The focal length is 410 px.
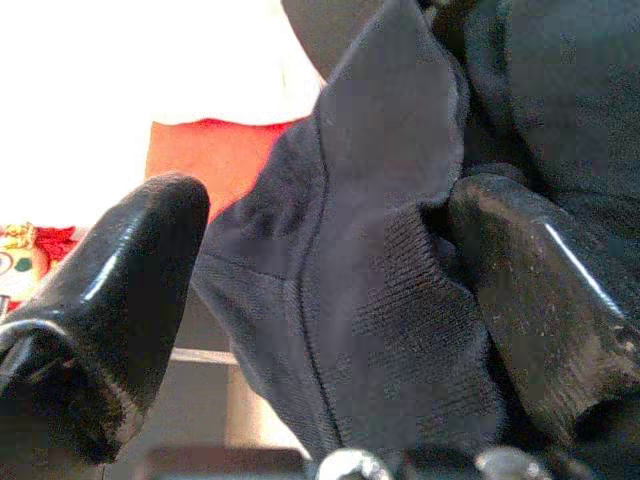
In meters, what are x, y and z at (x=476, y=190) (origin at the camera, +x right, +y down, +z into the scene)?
(0.033, -0.009, 0.084)

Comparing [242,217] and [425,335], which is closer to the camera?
[425,335]

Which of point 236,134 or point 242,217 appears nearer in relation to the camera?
point 242,217

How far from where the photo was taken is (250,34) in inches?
23.49

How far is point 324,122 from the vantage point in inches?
5.95

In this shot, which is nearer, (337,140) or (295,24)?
(337,140)

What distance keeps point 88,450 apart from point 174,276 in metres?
0.03

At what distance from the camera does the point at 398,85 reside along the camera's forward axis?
123 mm

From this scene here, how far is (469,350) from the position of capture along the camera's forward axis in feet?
0.29

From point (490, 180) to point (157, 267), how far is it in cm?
6.7

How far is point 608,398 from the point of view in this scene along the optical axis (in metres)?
0.06

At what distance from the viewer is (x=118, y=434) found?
0.207 ft

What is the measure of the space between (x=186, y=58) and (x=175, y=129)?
0.464ft

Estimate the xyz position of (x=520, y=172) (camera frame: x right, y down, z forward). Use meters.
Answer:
(0.050, -0.015, 0.101)

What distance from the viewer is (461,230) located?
0.09 metres

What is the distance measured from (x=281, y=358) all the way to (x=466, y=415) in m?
0.06

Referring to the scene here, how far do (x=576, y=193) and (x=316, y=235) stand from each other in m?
0.08

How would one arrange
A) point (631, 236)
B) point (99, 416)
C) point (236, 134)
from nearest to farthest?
point (99, 416), point (631, 236), point (236, 134)

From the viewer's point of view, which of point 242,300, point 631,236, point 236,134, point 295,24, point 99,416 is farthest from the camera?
point 236,134

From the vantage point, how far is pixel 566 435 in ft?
0.20

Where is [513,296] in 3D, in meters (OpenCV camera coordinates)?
(0.036, 0.012, 0.075)

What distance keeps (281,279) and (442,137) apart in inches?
2.61

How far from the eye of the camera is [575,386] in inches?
2.39
